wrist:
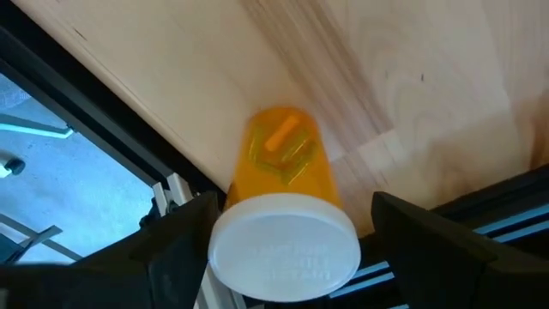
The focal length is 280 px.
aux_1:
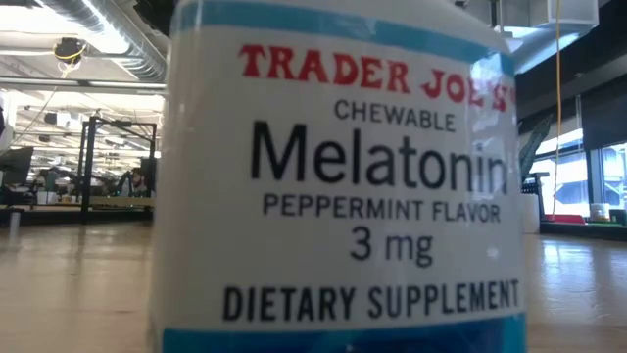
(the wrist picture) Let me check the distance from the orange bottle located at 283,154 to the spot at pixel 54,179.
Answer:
52.2 in
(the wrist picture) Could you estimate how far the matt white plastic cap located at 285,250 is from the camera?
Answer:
3.0 in
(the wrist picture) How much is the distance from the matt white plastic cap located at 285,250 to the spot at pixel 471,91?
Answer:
4.2 in
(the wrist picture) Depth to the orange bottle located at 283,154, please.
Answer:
4.5 in
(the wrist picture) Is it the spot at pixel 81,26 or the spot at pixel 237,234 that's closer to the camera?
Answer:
The spot at pixel 237,234
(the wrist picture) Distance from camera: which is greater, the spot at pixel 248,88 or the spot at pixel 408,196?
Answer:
The spot at pixel 408,196
